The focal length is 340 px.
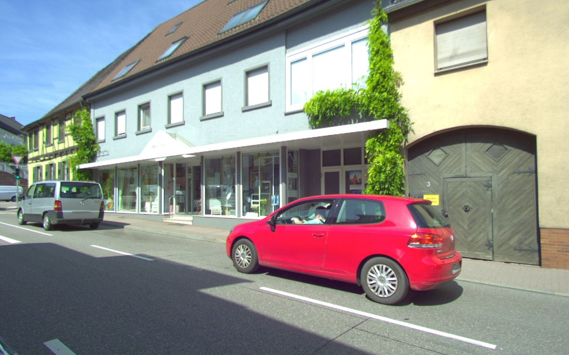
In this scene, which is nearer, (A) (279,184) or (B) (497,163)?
(B) (497,163)

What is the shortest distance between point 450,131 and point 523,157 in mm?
1524

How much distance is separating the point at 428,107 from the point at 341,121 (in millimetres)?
2380

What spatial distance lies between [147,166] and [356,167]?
1021 centimetres

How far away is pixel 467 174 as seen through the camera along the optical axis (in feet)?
26.4

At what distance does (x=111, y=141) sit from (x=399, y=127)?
1535cm

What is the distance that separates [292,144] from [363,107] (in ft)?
8.19

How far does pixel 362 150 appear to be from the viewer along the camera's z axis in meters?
11.1

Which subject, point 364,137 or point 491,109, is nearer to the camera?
point 491,109

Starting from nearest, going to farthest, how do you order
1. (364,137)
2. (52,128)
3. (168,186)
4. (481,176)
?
(481,176) < (364,137) < (168,186) < (52,128)

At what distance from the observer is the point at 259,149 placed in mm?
11816

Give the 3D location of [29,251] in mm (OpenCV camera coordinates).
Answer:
(-6126, 1726, 7766)

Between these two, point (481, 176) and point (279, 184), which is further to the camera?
point (279, 184)

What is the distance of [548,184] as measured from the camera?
272 inches

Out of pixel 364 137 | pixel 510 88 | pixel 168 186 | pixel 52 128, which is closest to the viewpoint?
pixel 510 88

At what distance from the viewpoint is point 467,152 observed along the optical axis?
8.05 m

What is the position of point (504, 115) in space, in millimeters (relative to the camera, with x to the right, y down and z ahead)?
(4643, -1289, 7397)

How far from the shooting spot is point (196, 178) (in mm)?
16817

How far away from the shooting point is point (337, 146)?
11.4 m

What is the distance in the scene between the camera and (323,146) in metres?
11.1

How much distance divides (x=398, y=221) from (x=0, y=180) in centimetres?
5681

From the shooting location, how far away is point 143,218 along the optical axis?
16.0 meters

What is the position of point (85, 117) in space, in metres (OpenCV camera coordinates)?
(-11.91, -3.48, 19.64)
